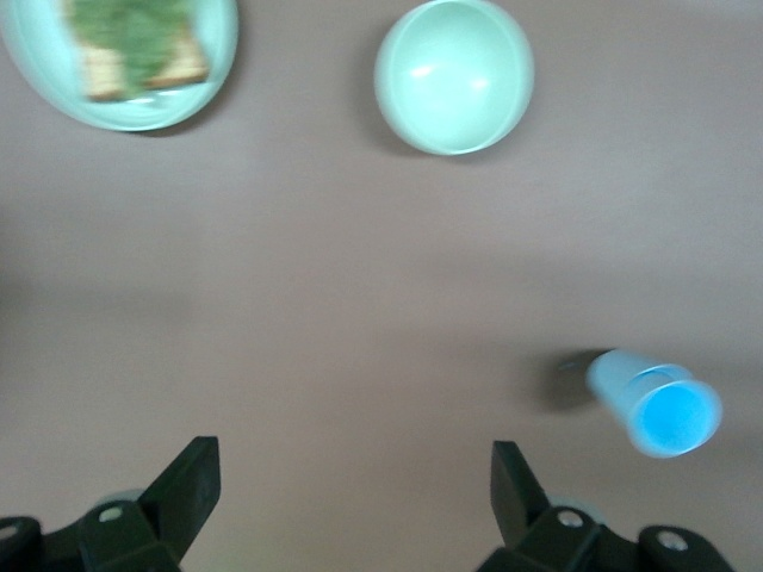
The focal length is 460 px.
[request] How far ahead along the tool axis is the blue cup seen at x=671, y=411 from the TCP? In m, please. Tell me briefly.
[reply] Approx. 0.289 m.
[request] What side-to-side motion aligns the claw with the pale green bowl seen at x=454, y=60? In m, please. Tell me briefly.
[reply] I'd say 0.079 m to the right.
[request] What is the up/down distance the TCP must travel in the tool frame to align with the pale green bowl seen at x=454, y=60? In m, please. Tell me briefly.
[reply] Should be 0.264 m up.
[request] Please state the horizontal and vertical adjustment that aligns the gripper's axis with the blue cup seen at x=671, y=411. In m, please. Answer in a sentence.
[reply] Move the gripper 0.297 m to the right and 0.084 m down.
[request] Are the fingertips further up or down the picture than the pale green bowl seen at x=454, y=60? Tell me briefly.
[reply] In the picture, the fingertips appear further down.
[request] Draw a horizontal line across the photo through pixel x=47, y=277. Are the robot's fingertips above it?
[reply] No.
